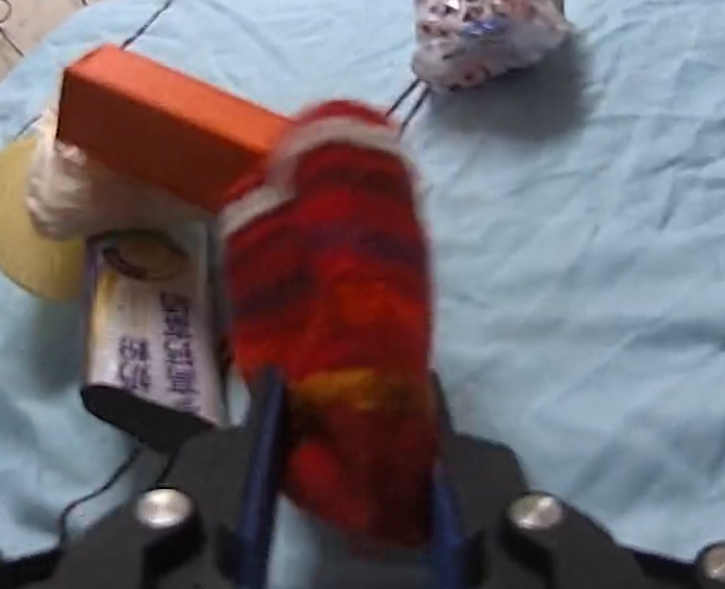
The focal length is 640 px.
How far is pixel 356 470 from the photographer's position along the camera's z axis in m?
0.09

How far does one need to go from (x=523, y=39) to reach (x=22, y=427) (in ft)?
0.64

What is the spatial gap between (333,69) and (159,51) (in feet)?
0.39

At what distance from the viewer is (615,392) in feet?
0.43

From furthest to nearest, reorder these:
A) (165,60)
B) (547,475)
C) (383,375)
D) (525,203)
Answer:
1. (165,60)
2. (525,203)
3. (547,475)
4. (383,375)

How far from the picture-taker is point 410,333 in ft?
0.32

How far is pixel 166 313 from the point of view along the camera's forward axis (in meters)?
0.16

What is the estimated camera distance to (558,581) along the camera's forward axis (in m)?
0.07

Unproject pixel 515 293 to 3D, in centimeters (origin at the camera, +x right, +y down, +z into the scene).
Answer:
(3.8, 0.0, 15.5)

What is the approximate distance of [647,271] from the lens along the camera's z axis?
0.480 feet

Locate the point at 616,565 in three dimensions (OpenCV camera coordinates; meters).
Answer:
(0.031, 0.034, 0.070)

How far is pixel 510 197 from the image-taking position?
0.17m

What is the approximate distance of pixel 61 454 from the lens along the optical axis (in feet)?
0.53

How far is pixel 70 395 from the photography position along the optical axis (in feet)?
0.58

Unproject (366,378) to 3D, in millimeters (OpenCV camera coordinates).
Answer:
(1, 12, 94)

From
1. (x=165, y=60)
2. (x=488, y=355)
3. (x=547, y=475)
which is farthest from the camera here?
(x=165, y=60)

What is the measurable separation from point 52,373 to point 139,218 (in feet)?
0.19

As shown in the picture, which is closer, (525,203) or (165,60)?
(525,203)

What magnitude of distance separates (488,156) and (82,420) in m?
0.14

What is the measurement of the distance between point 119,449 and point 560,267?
12.4 cm

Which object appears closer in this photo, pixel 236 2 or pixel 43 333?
pixel 43 333

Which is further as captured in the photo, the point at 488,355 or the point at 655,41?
the point at 655,41

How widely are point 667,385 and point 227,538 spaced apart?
0.321ft
